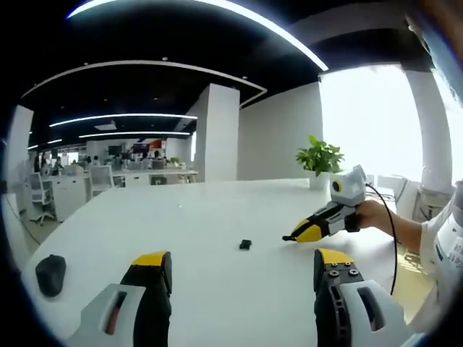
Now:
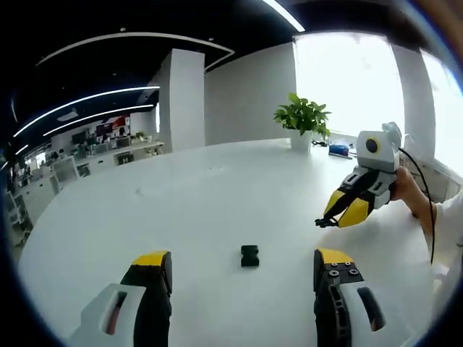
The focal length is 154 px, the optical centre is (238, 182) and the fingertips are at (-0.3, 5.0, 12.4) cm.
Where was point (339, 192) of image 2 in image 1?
[306, 220]
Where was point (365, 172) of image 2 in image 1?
[334, 206]
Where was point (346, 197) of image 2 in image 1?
[308, 224]
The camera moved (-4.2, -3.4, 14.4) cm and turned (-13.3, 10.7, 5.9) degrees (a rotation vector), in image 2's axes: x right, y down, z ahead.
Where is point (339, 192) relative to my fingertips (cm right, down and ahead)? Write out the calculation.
Match in image 1: (306, 220)
Lens distortion: too large to triangulate
Depth ~ 17.3 cm
Right of the camera ~ 13.5 cm
Down from the camera ~ 1.4 cm
Offset = (right, down, depth) - fingertips = (13.5, 1.4, 17.3) - (-0.3, 5.0, 12.4) = (13.8, -3.6, 4.9) cm
Would closing now pinch that exact spot? no
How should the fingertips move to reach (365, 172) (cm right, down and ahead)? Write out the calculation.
Match in image 1: (334, 206)
Lens distortion: too large to triangulate
Depth ~ 16.6 cm
Right of the camera ~ 18.5 cm
Down from the camera ~ -1.4 cm
Offset = (right, down, depth) - fingertips = (18.5, -1.4, 16.6) - (-0.3, 5.0, 12.4) = (18.8, -6.4, 4.2) cm
Would closing now pinch that exact spot? no
